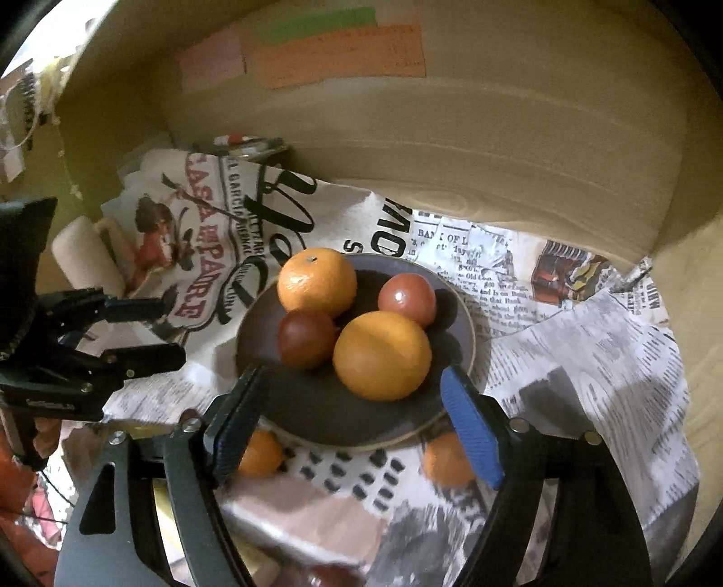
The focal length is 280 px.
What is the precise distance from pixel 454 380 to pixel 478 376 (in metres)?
0.115

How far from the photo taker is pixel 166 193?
11.41 inches

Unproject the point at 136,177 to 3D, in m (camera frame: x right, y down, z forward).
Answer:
(-0.344, -0.193, 0.309)

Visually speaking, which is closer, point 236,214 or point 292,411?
point 292,411

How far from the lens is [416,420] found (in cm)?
16.3

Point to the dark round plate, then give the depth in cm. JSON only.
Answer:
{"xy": [316, 416], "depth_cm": 18.0}

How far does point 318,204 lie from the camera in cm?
30.2

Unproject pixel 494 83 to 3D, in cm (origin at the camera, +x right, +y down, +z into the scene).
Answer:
(13.8, -21.1, 18.5)

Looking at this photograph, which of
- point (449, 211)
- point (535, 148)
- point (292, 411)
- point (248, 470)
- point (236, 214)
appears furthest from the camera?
point (449, 211)

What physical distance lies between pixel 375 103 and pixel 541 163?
0.192 metres

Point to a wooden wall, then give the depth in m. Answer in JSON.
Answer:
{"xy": [497, 149], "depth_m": 0.235}

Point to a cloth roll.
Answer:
[86,262]

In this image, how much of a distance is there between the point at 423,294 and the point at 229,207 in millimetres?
232

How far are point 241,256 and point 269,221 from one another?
6.5cm

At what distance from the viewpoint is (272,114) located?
0.304 m

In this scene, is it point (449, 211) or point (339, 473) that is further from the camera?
point (449, 211)

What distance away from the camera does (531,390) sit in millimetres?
180

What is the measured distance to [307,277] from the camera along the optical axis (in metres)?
0.217

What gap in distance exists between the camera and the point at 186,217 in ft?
1.027

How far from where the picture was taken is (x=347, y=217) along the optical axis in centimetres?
31.8
